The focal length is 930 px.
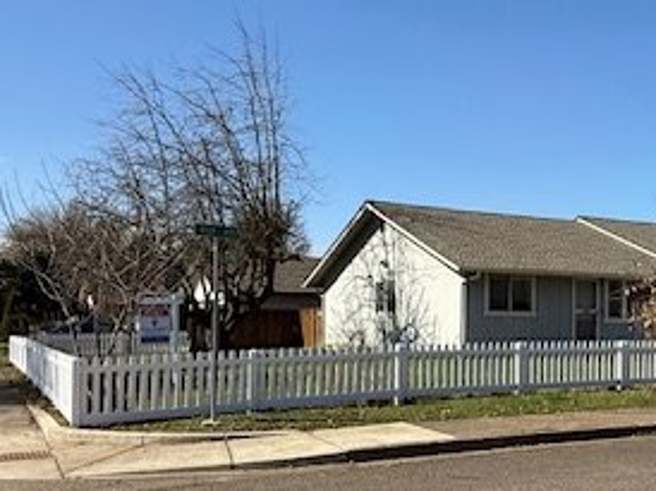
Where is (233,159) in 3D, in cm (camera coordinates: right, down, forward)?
(-197, -182, 2077)

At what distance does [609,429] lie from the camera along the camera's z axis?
39.6 feet

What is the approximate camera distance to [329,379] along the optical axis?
14.3 m

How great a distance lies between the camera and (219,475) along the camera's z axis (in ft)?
31.7

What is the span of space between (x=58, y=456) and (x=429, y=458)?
13.7 ft

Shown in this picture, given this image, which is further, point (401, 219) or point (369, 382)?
point (401, 219)

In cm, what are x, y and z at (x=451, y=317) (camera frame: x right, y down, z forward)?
(309, 181, 2297)

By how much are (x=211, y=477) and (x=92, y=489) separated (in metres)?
1.16

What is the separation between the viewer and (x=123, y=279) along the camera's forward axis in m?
20.2

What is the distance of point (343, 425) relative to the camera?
12.6 meters

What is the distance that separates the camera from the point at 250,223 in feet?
67.6

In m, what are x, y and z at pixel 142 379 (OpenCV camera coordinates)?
(-2.49, 1.85, 13.07)

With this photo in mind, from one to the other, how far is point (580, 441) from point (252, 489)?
4.89 metres

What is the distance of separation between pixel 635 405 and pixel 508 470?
594cm

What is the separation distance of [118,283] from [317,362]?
6144mm

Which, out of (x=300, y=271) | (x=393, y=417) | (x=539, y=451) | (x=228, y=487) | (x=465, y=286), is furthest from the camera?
(x=300, y=271)

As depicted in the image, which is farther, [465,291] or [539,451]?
[465,291]

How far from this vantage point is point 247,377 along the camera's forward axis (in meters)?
13.7

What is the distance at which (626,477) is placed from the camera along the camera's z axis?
340 inches

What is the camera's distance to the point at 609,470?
9096 mm

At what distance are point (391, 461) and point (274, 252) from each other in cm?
1090

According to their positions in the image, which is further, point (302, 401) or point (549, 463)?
point (302, 401)

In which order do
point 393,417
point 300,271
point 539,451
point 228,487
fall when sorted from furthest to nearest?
point 300,271 → point 393,417 → point 539,451 → point 228,487
